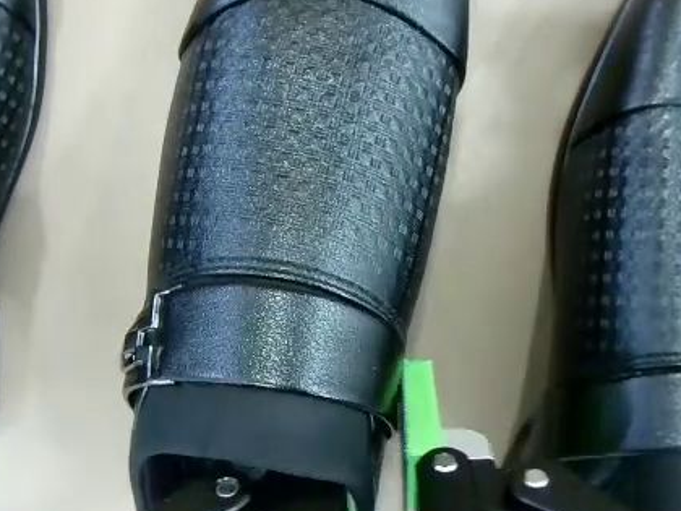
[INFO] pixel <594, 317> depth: 16 cm
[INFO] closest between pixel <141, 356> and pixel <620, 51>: pixel <141, 356>
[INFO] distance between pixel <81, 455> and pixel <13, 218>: 11 cm
